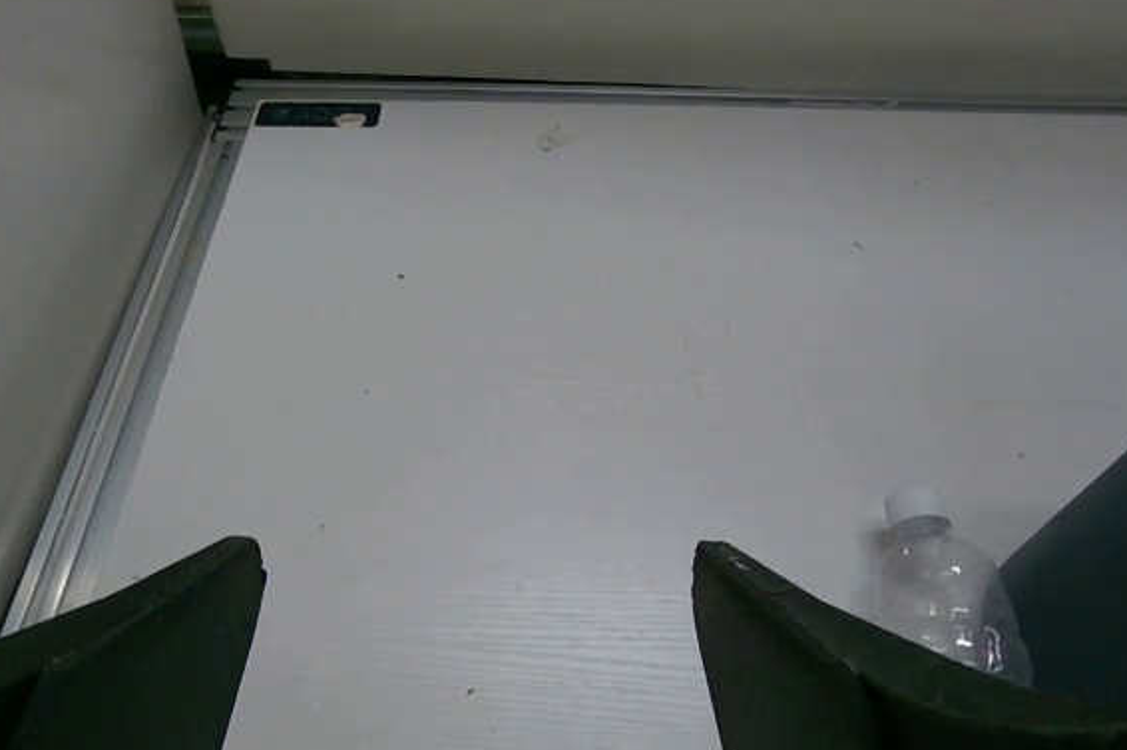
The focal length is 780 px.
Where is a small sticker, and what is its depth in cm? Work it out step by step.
Pixel: (273, 114)
Opposite edges: (257, 113), (379, 116)
Apparent span = √((379 - 257)² + (116 - 113)²) = 122 px
Real span ≈ 10.9 cm
Depth = focal length × real span / apparent span = 780 × 10.9 / 122 = 69.7 cm
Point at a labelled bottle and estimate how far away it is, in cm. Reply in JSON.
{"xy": [942, 597], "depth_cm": 41.0}
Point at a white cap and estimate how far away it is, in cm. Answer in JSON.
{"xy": [916, 502], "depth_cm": 43.7}
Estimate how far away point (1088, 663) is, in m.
0.356
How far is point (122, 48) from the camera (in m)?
0.598
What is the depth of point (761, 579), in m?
0.118
